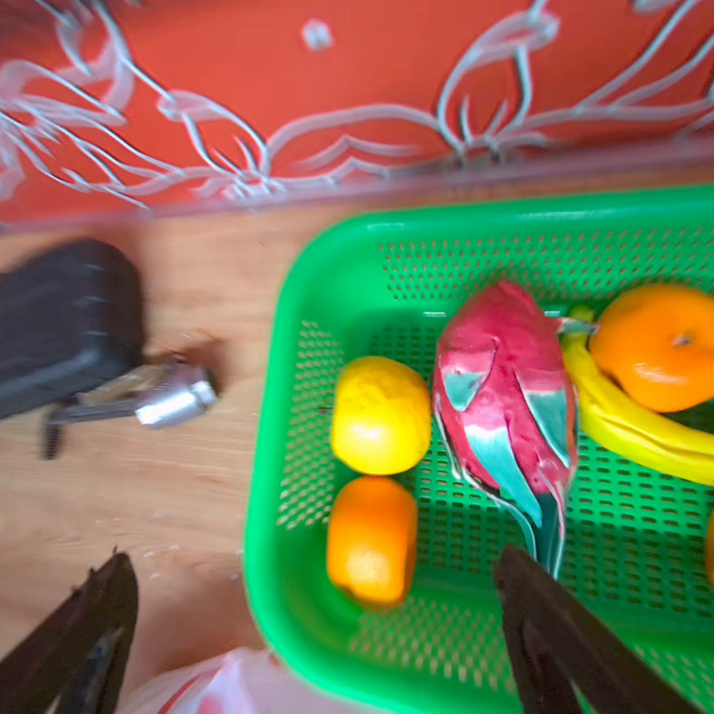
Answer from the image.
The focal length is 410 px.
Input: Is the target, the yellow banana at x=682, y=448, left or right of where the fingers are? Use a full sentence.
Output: In the photo, the yellow banana at x=682, y=448 is found to the right of the gripper.
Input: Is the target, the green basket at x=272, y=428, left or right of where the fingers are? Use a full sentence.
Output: In the photo, the green basket at x=272, y=428 is found to the left of the gripper.
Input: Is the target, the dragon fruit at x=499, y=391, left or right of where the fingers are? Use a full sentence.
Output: In the photo, the dragon fruit at x=499, y=391 is found to the right of the gripper.
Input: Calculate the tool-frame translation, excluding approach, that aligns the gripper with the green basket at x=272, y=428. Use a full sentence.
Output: It's 0.033 m to the left and 0.077 m down in the gripper's frame.
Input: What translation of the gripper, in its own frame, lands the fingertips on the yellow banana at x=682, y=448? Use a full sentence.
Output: Shift 0.212 m to the right, 0.071 m down and 0.128 m forward.
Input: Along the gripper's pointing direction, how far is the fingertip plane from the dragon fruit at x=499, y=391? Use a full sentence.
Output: For the fingertips to be even with the dragon fruit at x=499, y=391, the arm must advance 0.136 m.
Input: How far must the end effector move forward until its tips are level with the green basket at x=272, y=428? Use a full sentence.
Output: Along the gripper's pointing direction, the green basket at x=272, y=428 lies ahead of the fingertips by 0.152 m.
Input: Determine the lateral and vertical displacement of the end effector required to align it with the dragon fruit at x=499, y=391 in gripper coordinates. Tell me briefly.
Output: You'd move 0.101 m to the right and 0.040 m down.
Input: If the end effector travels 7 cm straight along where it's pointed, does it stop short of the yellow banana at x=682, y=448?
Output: yes
